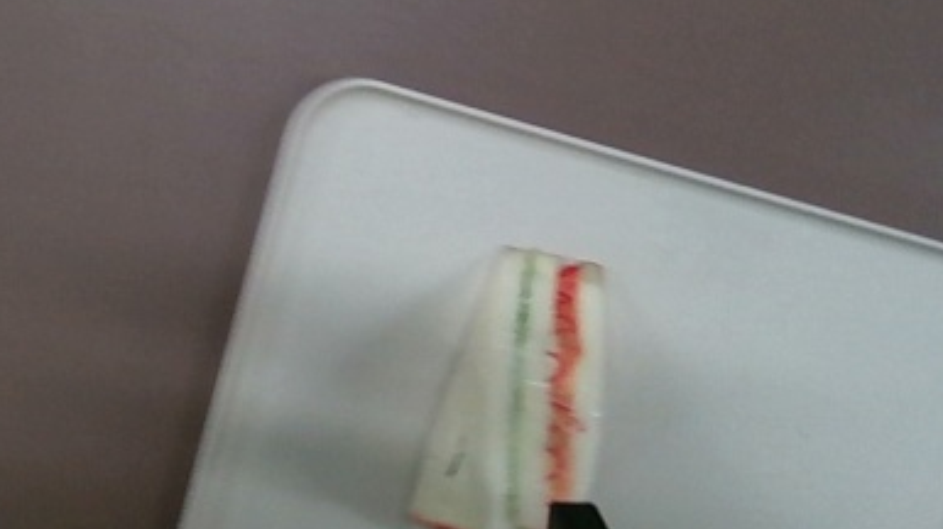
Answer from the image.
Please estimate how far the sandwich lies ahead of the gripper tips along its pointing axis. Measure in centimeters. Reply in plain English.
25.4 cm more.
Fingertips to the tray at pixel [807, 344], what's the distance, in centimeters? Reply in plain English.
36.9 cm, roughly.
left/right distance from the fingertips to the sandwich
Measure in centimeters. Reply in plain English.
9.2 cm right.
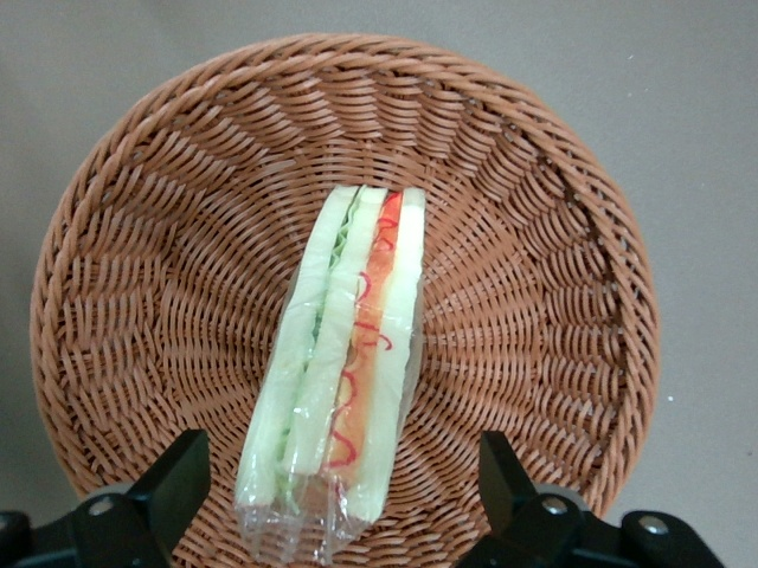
Please estimate how far the reddish-brown wicker basket at pixel [154, 237] lies ahead of the gripper tips along its pointing axis. Measure in centimeters. Reply in plain English.
9.0 cm more.
Fingertips to the sandwich at pixel [341, 379], what's the distance, in centimeters? Reply in plain English.
2.1 cm, roughly.
left/right distance from the fingertips to the reddish-brown wicker basket at pixel [154, 237]
Measure in centimeters. Reply in plain English.
10.7 cm left.
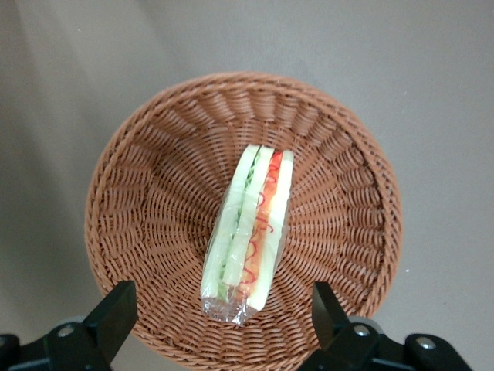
Please estimate how far the sandwich at pixel [251, 232] lies ahead of the gripper tips along its pointing axis. Measure in centimeters. Reply in plain English.
7.0 cm more.
Fingertips to the basket at pixel [154, 192], what's the distance, in centimeters? Reply in plain English.
18.3 cm, roughly.
left/right distance from the fingertips to the sandwich at pixel [251, 232]
Measure in centimeters. Reply in plain English.
1.4 cm right.
